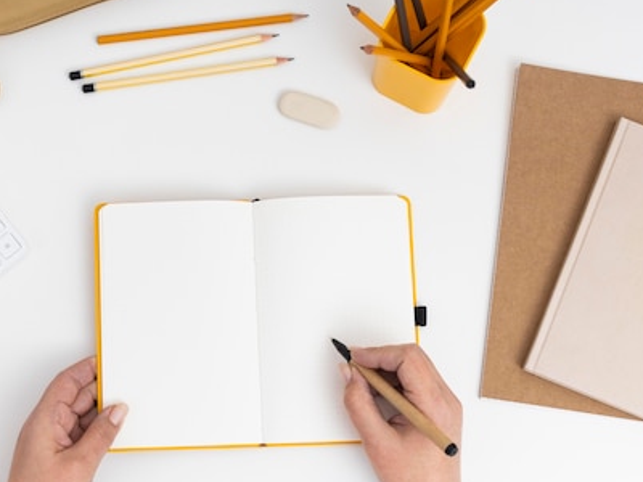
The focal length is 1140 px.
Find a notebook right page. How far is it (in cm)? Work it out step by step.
Position in the image: (325, 302)
Endpoints: (293, 441), (354, 196)
Apparent size = sqrt((354 - 293)^2 + (441 - 196)^2) = 252 px
True size: about 20.6 cm
Depth = focal length * true size / apparent size = 1140 * 20.6 / 252 = 93.2 cm
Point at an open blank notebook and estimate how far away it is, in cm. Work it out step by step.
Position in the image: (245, 312)
Endpoints: (100, 360), (412, 257)
Apparent size = sqrt((412 - 100)^2 + (360 - 257)^2) = 329 px
True size: about 26.9 cm
Depth = focal length * true size / apparent size = 1140 * 26.9 / 329 = 93.2 cm
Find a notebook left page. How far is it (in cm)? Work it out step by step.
Position in the image: (180, 323)
Endpoints: (167, 204), (190, 445)
Apparent size = sqrt((190 - 167)^2 + (445 - 204)^2) = 242 px
True size: about 19.8 cm
Depth = focal length * true size / apparent size = 1140 * 19.8 / 242 = 93.3 cm
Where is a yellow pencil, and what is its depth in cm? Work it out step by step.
Position in the image: (200, 28)
Endpoints: (95, 40), (307, 15)
Apparent size = sqrt((307 - 95)^2 + (40 - 15)^2) = 213 px
True size: about 18.4 cm
Depth = focal length * true size / apparent size = 1140 * 18.4 / 213 = 98.5 cm
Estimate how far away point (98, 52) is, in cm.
98.9
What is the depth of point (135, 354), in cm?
93.1
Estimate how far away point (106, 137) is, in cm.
97.7
